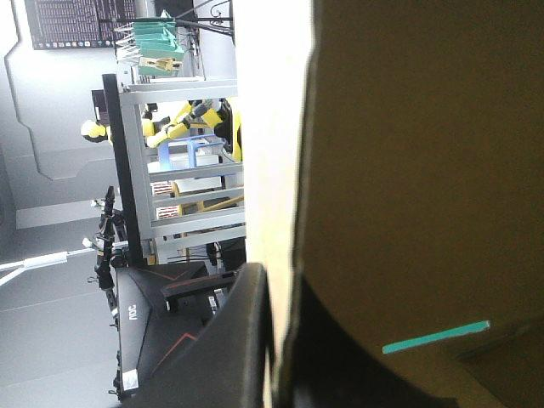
Compute the depth of the spot at pixel column 186, row 330 in camera coordinates.
A: 11.30 meters B: 21.95 meters C: 5.81 meters D: 2.99 meters
D
So how far away from us is the spot at pixel column 224, row 323 in this picture?
A: 0.08 meters B: 0.16 meters C: 0.02 meters D: 0.04 meters
A
Would you say the spot at pixel column 194, row 379 or the spot at pixel column 59, row 87 is farther from the camera?
A: the spot at pixel column 59, row 87 B: the spot at pixel column 194, row 379
A
Find which of the spot at pixel column 233, row 308 and the spot at pixel column 71, row 132 lies farther from the camera.
A: the spot at pixel column 71, row 132 B: the spot at pixel column 233, row 308
A
Give the depth of the spot at pixel column 49, row 39 relative to the camera.
A: 2.56 meters B: 3.99 meters
B
